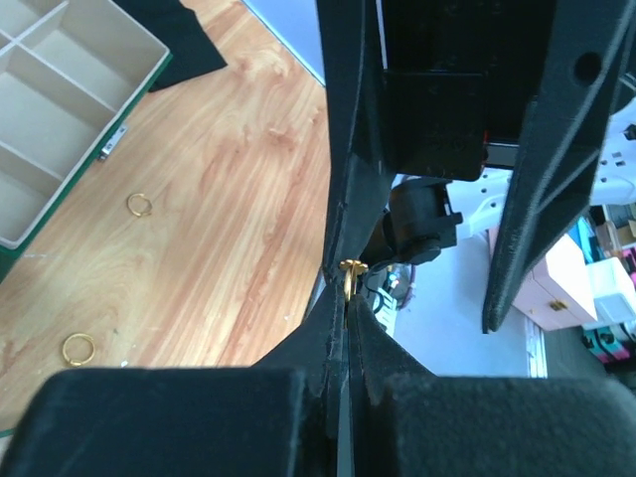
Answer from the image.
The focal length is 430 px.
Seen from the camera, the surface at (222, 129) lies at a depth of 0.485 m.
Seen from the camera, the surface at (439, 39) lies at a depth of 0.153 m.
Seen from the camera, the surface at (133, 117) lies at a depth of 0.415 m.
